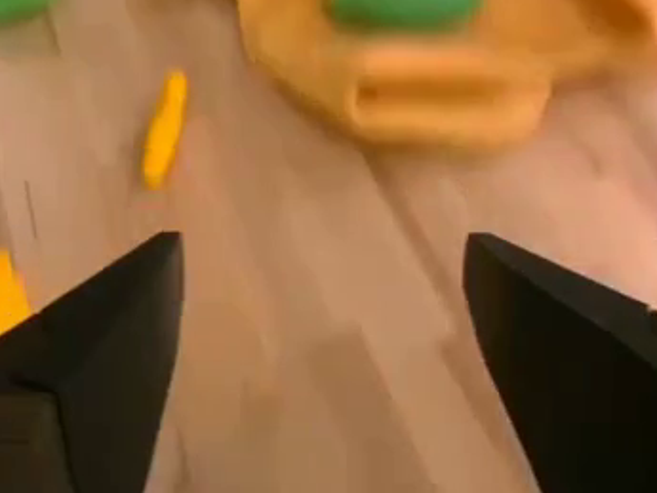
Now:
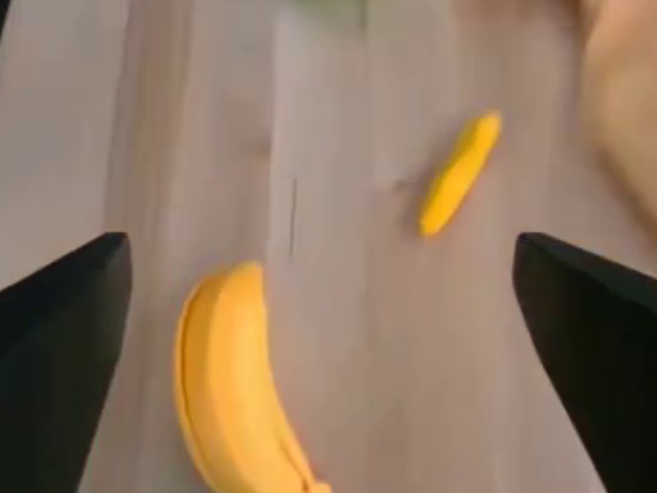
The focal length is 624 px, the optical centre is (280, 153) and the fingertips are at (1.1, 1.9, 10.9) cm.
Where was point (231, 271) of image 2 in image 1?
out of view
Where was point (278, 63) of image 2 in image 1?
out of view
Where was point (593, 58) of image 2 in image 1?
[244, 14]
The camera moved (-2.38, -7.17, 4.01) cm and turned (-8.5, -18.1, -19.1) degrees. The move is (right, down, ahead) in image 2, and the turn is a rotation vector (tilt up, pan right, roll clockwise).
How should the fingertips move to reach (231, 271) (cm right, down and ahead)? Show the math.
Same point in image 1: out of view, so can't triangulate
Depth ≈ 24.8 cm
Right of the camera = (x - centre x) · depth / focal length = (231 - 280) · 24.8 / 624 = -1.9 cm
Down from the camera = (y - centre y) · depth / focal length = (271 - 153) · 24.8 / 624 = 4.7 cm
From the fingertips = (right, down, depth) - fingertips = (-1.9, 4.7, 24.8) - (1.1, 1.9, 10.9) = (-3.0, 2.8, 13.9) cm
Between the fingers? no
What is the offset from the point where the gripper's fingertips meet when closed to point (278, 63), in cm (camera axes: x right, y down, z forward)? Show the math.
Same point in image 1: out of view, so can't triangulate
Depth ≈ 30.9 cm
Right of the camera = (x - centre x) · depth / focal length = (278 - 280) · 30.9 / 624 = -0.1 cm
Down from the camera = (y - centre y) · depth / focal length = (63 - 153) · 30.9 / 624 = -4.5 cm
From the fingertips = (right, down, depth) - fingertips = (-0.1, -4.5, 30.9) - (1.1, 1.9, 10.9) = (-1.2, -6.4, 20.0) cm
Between the fingers? no
